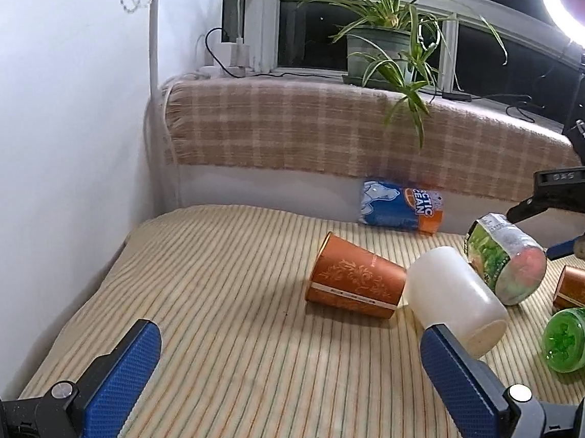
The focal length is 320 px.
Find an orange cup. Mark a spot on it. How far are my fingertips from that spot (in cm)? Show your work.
Where the fingertips would meet: at (287, 318), depth ≈ 13.1 cm
Orange cup: at (356, 277), depth ≈ 27.4 cm
Forward = object depth - fingertip depth = 27.4 - 13.1 = 14.3 cm
Right of the fingertips ≈ 6.0 cm
Down from the fingertips ≈ 0.2 cm
Total distance = √(forward² + right² + down²) = √(14.3² + 6.0² + 0.2²) = 15.5 cm
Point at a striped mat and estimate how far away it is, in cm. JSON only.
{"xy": [235, 373], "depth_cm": 23.8}
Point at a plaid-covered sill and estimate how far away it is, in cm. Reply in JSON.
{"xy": [338, 136], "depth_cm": 44.2}
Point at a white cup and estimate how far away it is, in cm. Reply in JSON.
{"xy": [456, 299], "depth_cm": 23.4}
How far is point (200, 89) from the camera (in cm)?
43.4
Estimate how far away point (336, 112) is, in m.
0.425
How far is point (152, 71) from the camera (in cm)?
42.5
